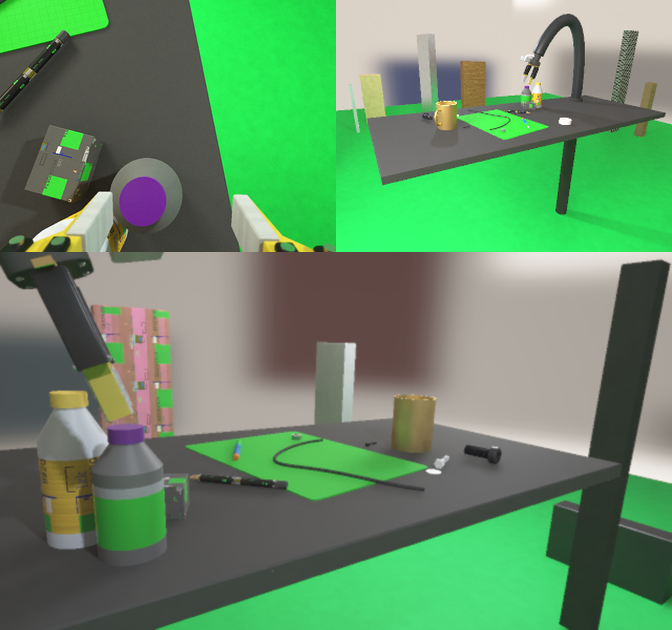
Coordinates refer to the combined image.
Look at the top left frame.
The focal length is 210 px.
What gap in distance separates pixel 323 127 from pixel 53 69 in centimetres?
146.5

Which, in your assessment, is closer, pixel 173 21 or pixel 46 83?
pixel 46 83

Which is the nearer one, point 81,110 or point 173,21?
point 81,110

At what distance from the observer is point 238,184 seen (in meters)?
1.170

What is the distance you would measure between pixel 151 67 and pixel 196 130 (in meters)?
0.103

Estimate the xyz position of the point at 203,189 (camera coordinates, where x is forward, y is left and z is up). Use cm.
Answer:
(25.4, -4.4, -7.6)

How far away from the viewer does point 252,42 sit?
1.360m

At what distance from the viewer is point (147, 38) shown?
292 mm

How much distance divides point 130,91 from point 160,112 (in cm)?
4.8

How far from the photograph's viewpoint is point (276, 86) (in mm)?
1302

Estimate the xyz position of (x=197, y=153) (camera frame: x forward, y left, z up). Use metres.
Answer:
(0.262, -0.036, -0.035)

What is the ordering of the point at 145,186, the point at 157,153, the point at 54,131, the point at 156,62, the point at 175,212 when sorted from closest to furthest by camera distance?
the point at 145,186, the point at 175,212, the point at 54,131, the point at 157,153, the point at 156,62

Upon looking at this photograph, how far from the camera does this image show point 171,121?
269 mm

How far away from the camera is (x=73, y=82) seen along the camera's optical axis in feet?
0.901

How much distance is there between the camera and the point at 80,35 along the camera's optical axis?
289mm

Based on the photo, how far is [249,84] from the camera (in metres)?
1.297

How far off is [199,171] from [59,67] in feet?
0.742

